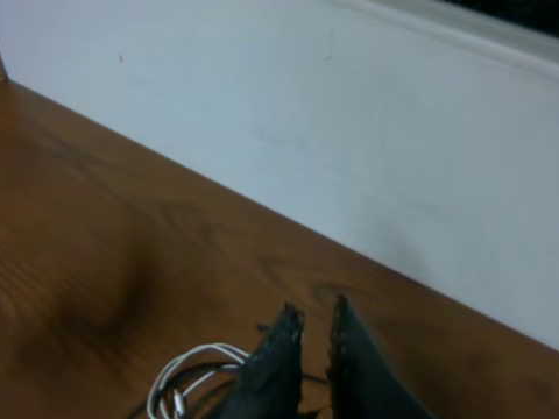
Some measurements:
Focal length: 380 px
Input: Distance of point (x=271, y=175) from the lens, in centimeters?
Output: The camera is 62.1cm from point (x=271, y=175).
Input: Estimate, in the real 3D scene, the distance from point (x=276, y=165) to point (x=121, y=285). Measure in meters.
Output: approx 0.284m
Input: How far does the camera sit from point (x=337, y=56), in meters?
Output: I'd estimate 0.455m.
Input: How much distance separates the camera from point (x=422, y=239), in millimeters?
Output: Its depth is about 553mm.
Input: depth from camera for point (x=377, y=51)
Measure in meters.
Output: 0.430m, roughly.
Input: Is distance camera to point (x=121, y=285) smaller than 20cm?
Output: No
